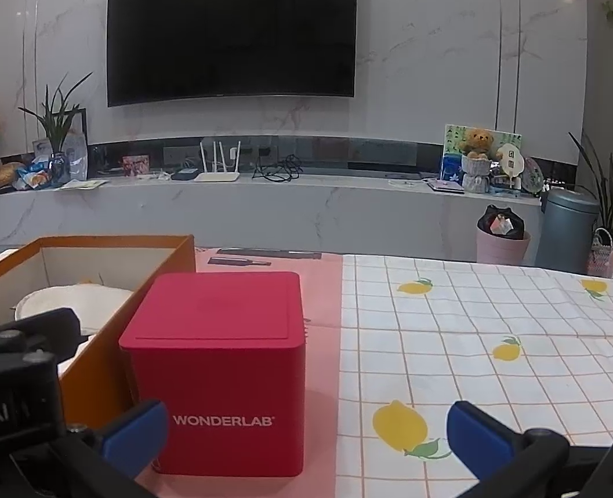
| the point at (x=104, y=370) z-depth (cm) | 26 |
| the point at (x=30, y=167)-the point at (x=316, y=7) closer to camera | point at (x=316, y=7) |
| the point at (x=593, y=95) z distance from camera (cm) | 179 |
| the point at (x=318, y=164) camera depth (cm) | 206 |
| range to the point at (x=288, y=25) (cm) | 175 |
